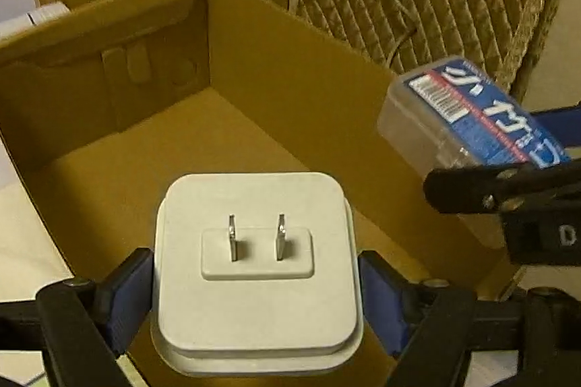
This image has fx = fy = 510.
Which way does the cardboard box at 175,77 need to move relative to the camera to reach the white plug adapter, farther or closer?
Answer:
closer
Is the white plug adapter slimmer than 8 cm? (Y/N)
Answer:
Y
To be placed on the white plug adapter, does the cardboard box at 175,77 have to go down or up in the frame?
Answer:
down
